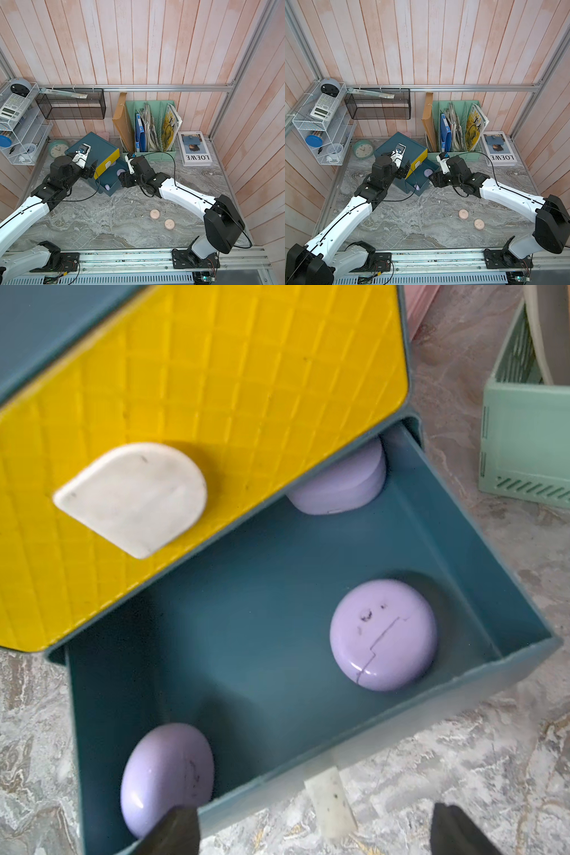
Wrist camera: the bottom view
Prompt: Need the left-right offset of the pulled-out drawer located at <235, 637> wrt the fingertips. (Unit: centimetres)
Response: left by 4.8 centimetres

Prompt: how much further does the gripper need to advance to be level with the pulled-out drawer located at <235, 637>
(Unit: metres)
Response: about 0.121 metres

